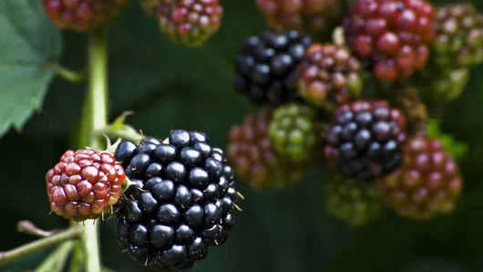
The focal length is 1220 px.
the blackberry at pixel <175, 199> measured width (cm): 2
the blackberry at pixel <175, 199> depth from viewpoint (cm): 18
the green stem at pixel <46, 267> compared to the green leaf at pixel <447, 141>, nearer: green stem
